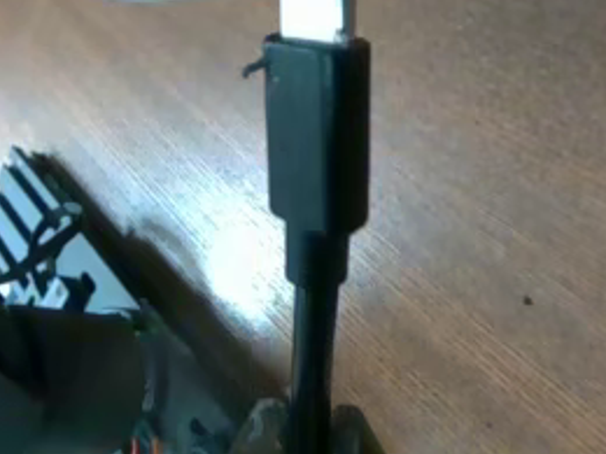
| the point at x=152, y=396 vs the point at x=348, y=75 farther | The point at x=152, y=396 |
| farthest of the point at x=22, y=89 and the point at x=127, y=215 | The point at x=22, y=89 |
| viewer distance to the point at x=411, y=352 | 29.4 cm |
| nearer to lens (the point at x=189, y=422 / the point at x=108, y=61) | The point at x=189, y=422 |
